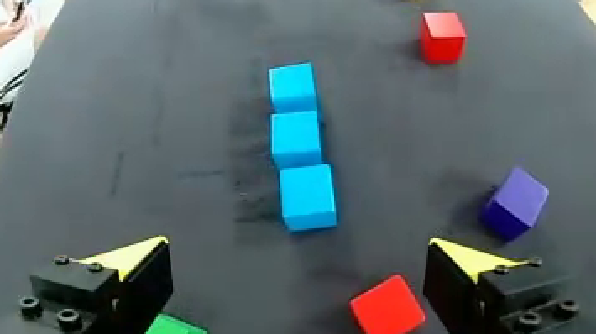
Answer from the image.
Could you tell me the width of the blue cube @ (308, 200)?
3.0 cm
